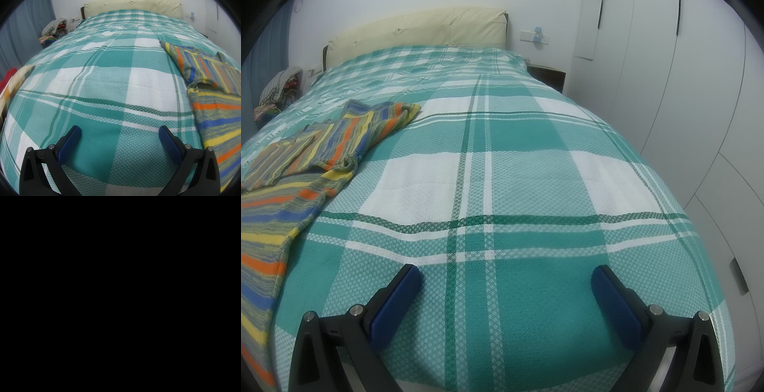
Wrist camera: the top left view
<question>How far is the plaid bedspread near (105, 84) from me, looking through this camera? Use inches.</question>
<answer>It's 5.0 in away.</answer>
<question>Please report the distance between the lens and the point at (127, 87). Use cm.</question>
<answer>12.0 cm or so.</answer>
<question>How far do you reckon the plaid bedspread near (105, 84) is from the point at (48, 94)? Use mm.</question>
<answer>I get 114 mm.</answer>
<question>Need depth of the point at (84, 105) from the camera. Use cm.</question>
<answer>Maybe 10.9 cm.</answer>
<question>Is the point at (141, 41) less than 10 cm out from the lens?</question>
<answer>No.</answer>
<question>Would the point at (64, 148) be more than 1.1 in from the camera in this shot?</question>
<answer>Yes.</answer>
